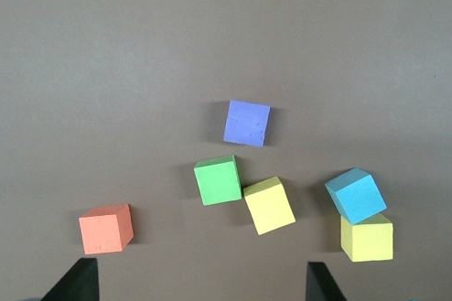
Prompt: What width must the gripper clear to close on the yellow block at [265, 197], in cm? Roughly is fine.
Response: 6 centimeters

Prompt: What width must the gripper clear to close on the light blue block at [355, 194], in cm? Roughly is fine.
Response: 6 centimeters

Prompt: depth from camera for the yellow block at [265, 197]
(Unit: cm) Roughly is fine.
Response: The camera is 53 centimeters from the yellow block at [265, 197].

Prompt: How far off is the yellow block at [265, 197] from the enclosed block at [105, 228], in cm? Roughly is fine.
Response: I get 25 centimeters.

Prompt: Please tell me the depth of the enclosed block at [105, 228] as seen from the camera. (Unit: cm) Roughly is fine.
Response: That's 54 centimeters.

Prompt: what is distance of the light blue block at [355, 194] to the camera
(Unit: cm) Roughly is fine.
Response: That's 53 centimeters.

